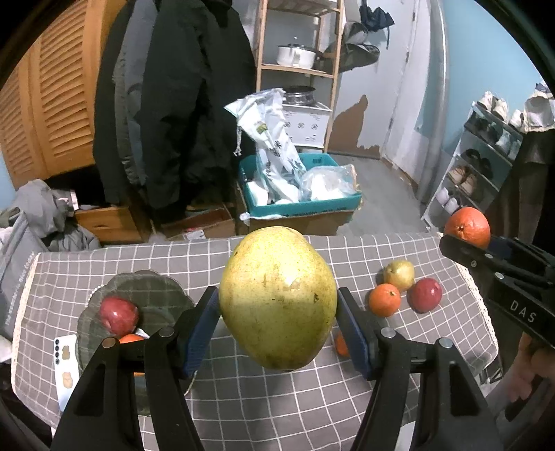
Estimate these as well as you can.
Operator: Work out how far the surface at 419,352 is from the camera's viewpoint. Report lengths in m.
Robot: 0.059
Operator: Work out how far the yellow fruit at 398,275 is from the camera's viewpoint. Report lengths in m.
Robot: 0.346
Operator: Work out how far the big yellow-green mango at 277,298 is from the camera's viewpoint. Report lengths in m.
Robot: 0.084
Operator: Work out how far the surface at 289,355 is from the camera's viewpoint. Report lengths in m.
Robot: 0.085
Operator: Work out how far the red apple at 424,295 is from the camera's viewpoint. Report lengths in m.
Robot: 0.328
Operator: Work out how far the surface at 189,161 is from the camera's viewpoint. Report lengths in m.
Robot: 0.600
